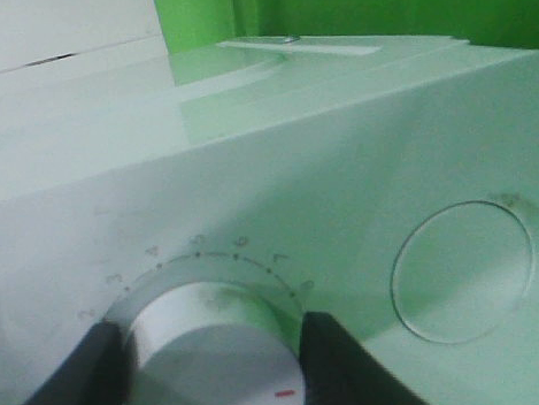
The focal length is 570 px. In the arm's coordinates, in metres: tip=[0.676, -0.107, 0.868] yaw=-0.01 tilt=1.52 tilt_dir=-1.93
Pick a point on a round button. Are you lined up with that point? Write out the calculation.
Round button: at (462, 270)
Where the gripper would land if it went straight down: (201, 363)
Gap right in the image ≈ -0.009 m (as if seen from straight overhead; perspective puts the point's pixel right of the landing spot)
Gap up in the image ≈ -0.008 m (as if seen from straight overhead; perspective puts the point's pixel above the landing spot)
Image right, in the arm's axes = (cos(yaw), sin(yaw)) = (cos(-0.01), sin(-0.01)) = (1.000, -0.010)
Image up, in the arm's axes = (-sin(yaw), cos(yaw)) = (0.010, 1.000)
Move = gap right * image right + gap up * image up = -0.009 * (1.000, -0.010) + (-0.008) * (0.010, 1.000) = (-0.009, -0.008) m
New position = tip + move = (0.676, -0.107) + (-0.009, -0.008) = (0.667, -0.115) m
Length of the move = sqrt((-0.009)^2 + (-0.008)^2) = 0.012 m
Lined up (within 0.02 m)? 0.012 < 0.02, so yes
